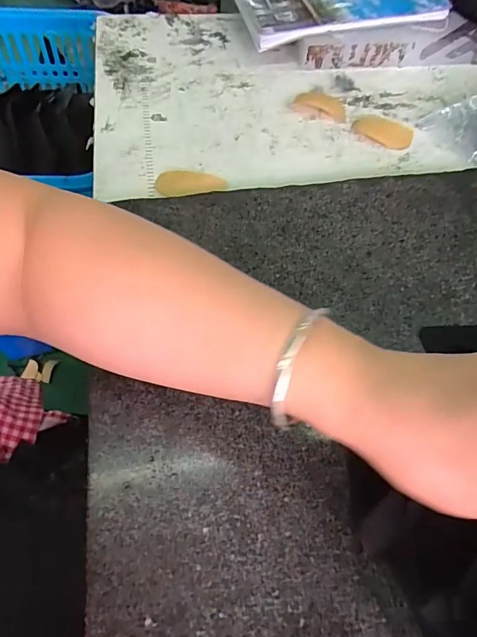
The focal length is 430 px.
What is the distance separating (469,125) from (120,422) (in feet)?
1.541

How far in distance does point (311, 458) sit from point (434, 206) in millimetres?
263

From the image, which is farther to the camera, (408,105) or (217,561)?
(408,105)

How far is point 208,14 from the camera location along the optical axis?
546mm

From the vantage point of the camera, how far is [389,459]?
179mm

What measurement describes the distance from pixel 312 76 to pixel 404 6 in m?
0.152

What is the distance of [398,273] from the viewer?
366 mm

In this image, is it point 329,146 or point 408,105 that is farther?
point 408,105

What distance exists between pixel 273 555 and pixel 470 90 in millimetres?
551

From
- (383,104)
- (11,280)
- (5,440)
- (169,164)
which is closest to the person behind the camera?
(11,280)

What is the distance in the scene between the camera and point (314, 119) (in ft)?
1.571

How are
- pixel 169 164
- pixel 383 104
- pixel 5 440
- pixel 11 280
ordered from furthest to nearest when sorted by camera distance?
pixel 383 104
pixel 169 164
pixel 5 440
pixel 11 280

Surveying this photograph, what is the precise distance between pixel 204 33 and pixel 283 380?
20.17 inches

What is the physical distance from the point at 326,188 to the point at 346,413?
0.275 m

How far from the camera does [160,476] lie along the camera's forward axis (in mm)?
277

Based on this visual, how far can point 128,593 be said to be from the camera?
0.811 feet

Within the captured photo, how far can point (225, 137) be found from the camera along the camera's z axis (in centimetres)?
45.2

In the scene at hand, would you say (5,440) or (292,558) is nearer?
(292,558)

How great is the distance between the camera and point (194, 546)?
0.260m

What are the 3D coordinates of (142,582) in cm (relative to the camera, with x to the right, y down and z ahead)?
(-5.5, 15.2, 25.0)

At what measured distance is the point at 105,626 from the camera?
239 millimetres

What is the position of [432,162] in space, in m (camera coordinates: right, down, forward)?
(0.206, -0.165, 0.460)

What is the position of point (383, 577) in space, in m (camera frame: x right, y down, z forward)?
(0.086, 0.154, 0.258)
